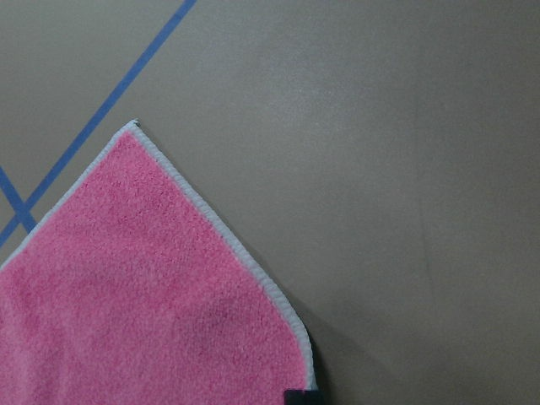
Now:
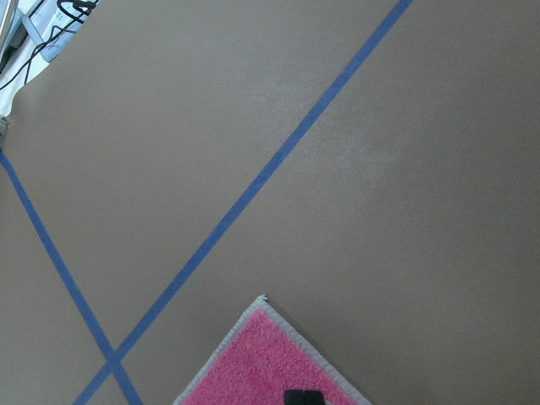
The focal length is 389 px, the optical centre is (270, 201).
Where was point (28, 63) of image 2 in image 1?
out of view
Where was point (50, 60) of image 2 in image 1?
out of view
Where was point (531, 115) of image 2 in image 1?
out of view
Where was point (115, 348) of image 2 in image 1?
[24, 200]
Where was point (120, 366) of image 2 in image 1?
[29, 215]
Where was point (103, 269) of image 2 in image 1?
[15, 128]
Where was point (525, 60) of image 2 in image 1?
out of view
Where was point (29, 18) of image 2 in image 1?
out of view
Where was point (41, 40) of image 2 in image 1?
out of view
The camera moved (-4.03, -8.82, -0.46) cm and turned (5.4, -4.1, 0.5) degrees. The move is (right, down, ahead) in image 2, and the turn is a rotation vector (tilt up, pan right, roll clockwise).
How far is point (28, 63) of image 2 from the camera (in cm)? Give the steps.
Match in image 1: out of view, so can't triangulate
Estimated depth ≈ 73.3 cm
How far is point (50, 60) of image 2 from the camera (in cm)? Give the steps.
Match in image 1: out of view, so can't triangulate
Estimated depth ≈ 68.8 cm
